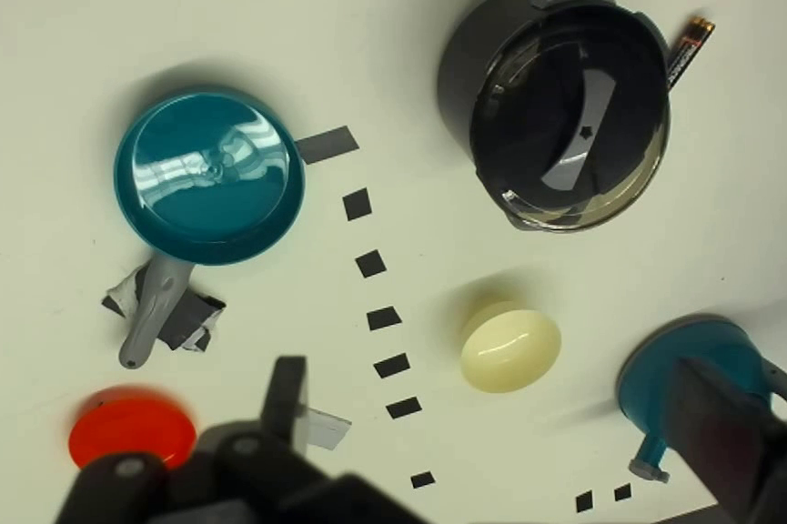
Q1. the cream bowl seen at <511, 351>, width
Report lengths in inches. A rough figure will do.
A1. 3 inches.

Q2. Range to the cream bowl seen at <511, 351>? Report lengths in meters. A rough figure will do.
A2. 0.53 meters.

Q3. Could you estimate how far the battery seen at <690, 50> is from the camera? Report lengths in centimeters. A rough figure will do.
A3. 43 centimeters.

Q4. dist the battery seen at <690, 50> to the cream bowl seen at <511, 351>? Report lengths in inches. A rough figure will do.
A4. 10 inches.

